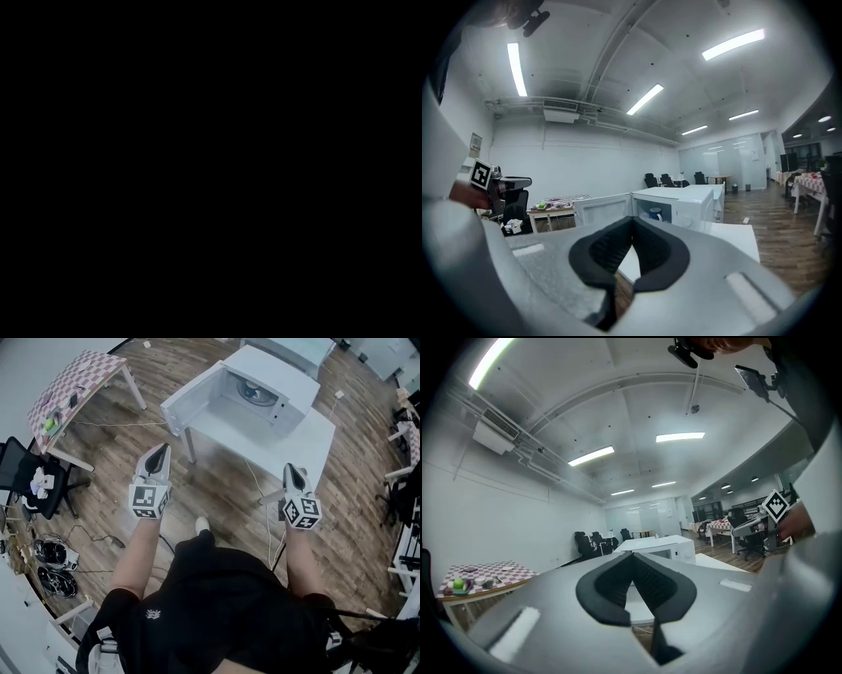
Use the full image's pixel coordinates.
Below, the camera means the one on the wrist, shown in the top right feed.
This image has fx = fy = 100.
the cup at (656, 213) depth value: 1.9 feet
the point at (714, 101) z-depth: 10.0 feet
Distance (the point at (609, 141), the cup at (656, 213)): 11.8 feet
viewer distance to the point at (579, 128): 10.3 feet
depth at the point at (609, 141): 12.4 feet
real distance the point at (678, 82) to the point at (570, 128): 12.8 feet
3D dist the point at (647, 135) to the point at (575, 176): 11.1 feet
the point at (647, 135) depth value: 14.1 feet
